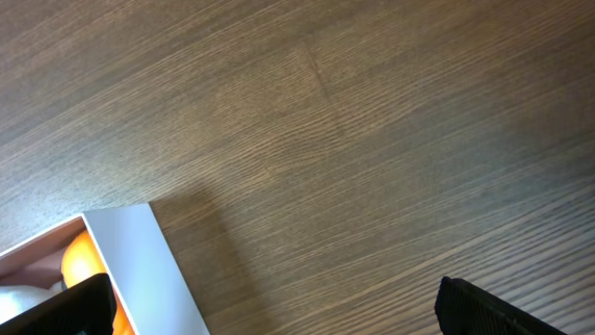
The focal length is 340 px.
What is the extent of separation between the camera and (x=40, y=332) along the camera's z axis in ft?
0.207

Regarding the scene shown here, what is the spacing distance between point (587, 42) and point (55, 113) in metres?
0.488

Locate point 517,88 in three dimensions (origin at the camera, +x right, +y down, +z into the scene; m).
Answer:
(0.190, -0.068, 0.297)

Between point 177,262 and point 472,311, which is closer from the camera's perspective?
point 472,311

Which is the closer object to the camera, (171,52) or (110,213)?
(110,213)

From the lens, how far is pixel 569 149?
29.2 centimetres

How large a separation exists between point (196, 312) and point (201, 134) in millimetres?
160

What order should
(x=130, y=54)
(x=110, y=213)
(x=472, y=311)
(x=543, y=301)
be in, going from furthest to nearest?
1. (x=130, y=54)
2. (x=543, y=301)
3. (x=110, y=213)
4. (x=472, y=311)

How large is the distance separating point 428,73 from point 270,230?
0.647 ft

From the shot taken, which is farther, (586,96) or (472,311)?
(586,96)

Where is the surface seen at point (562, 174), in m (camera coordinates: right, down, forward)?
(0.223, 0.006, 0.292)

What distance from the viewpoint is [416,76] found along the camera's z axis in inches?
11.90

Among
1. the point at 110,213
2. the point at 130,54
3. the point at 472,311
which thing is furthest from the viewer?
the point at 130,54

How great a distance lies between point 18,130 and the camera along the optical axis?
0.321 m

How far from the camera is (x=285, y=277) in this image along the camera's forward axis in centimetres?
30.0

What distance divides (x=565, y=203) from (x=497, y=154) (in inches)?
2.66

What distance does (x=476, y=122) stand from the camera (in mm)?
298

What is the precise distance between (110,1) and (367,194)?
1.013ft

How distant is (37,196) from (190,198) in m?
0.155

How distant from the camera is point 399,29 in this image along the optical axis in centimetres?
30.5

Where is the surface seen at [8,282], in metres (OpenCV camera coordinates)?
(-0.272, 0.108, 0.304)

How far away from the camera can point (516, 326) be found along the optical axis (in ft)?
0.222

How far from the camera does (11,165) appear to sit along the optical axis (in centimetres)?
32.0
